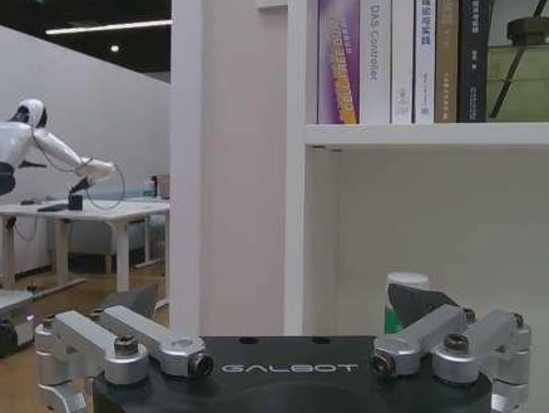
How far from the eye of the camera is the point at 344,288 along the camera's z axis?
27.34 inches

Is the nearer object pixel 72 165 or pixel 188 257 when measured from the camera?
pixel 188 257

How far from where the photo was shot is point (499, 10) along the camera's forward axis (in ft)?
2.040

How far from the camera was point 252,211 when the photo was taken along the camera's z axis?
729mm

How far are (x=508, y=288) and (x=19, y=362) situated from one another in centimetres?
251.9

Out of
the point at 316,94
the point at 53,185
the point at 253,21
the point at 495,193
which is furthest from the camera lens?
the point at 53,185

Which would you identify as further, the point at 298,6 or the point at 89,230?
the point at 89,230

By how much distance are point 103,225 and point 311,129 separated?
4054 mm

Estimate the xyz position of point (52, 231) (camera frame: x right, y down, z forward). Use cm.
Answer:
(-199.3, 22.4, 429.5)

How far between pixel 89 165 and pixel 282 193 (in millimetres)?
2275

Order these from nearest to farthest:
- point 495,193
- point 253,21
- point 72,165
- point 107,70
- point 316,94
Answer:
point 316,94 → point 495,193 → point 253,21 → point 72,165 → point 107,70

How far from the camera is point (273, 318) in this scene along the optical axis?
0.735 meters

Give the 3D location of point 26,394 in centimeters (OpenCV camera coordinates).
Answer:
(-108.7, 82.4, 213.1)

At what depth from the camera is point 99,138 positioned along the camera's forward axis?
4.803 meters

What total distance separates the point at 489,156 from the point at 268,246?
1.051ft

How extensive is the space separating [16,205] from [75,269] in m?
1.037

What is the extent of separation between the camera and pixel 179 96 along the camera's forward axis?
738 millimetres

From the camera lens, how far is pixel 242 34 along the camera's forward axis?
28.00 inches

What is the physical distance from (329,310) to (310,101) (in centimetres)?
28.2

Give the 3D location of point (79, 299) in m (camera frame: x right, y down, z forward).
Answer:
(-1.415, 0.670, 3.515)

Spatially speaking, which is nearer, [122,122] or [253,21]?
[253,21]

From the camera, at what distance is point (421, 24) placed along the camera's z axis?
47.0cm

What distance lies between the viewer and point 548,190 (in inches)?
24.44
